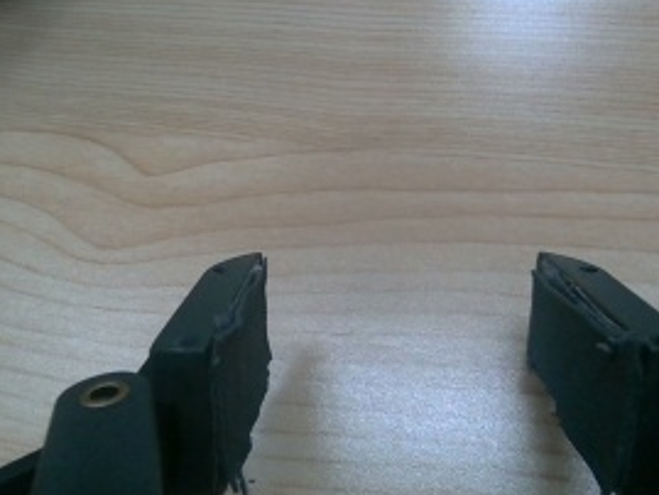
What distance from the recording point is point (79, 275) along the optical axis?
144 millimetres

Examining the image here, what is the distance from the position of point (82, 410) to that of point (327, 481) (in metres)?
0.060

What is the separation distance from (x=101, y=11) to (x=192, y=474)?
0.623 feet

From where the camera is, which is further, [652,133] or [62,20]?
[62,20]

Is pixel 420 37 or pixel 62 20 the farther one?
pixel 62 20

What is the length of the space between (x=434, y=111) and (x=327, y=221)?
0.047 meters

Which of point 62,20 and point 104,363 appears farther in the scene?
point 62,20

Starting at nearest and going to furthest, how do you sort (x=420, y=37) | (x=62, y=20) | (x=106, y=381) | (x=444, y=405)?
(x=106, y=381)
(x=444, y=405)
(x=420, y=37)
(x=62, y=20)

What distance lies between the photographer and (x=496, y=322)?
11.9 cm

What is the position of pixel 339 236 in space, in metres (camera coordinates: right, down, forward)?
(0.003, -0.003, 0.138)

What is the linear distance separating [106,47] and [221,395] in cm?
16.4

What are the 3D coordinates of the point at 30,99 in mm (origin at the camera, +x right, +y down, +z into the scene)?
(-100, -50, 184)

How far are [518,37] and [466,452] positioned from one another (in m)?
0.125

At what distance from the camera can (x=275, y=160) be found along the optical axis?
0.154 meters

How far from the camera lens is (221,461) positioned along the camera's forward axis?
2.83 inches

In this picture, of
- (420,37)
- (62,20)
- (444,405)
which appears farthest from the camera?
(62,20)

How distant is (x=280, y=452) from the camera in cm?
11.3

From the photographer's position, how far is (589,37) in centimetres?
16.0

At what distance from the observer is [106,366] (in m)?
0.129

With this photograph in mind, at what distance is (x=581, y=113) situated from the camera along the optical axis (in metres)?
0.146

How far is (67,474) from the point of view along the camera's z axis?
0.180ft

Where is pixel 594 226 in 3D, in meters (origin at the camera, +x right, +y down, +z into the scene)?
(0.065, -0.005, 0.128)
